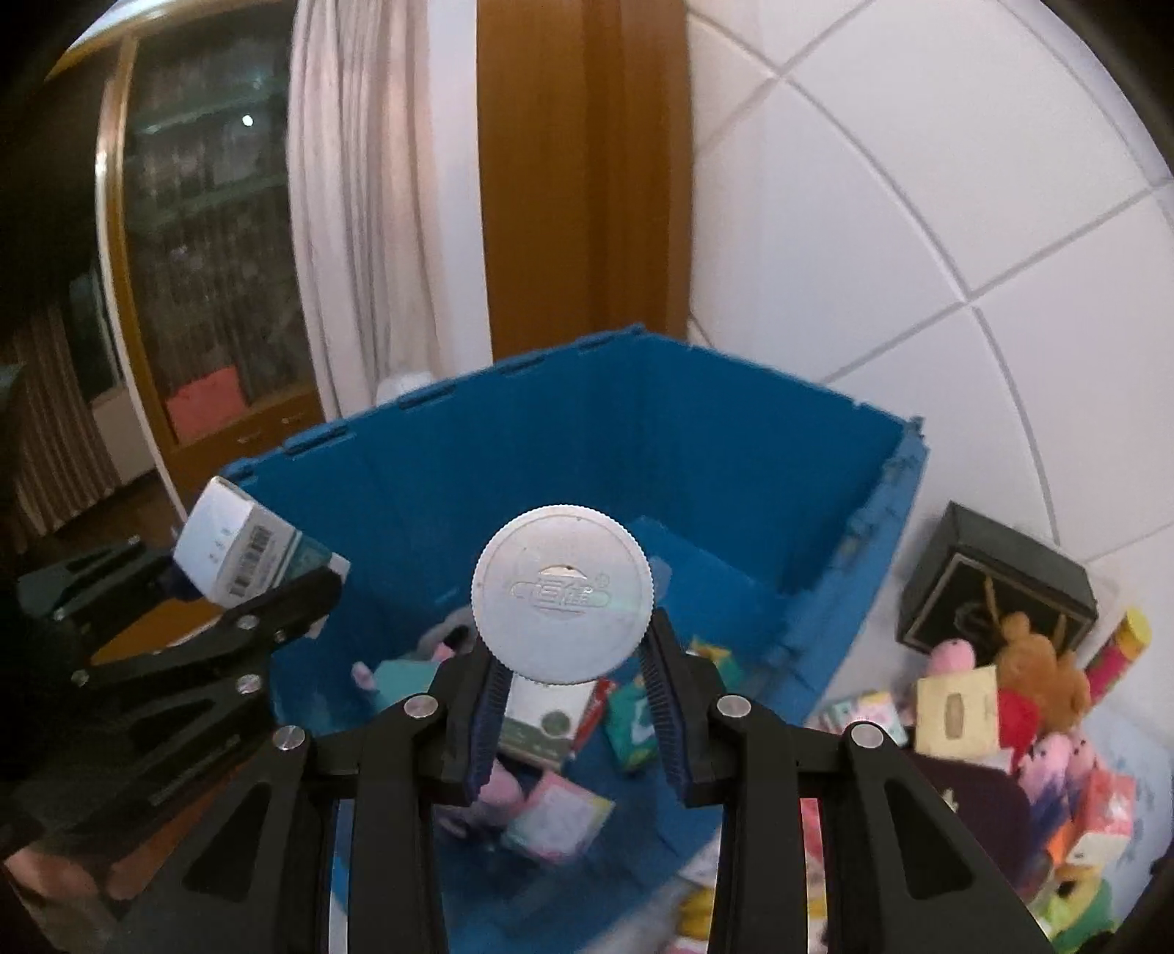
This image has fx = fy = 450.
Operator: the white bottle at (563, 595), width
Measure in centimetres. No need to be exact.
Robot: Approx. 4 centimetres.
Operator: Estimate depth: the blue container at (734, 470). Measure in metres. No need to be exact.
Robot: Approx. 0.57 metres.
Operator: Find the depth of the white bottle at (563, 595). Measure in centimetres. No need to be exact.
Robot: Approx. 9 centimetres.
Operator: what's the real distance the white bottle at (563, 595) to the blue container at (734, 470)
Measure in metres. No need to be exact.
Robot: Approx. 0.53 metres.
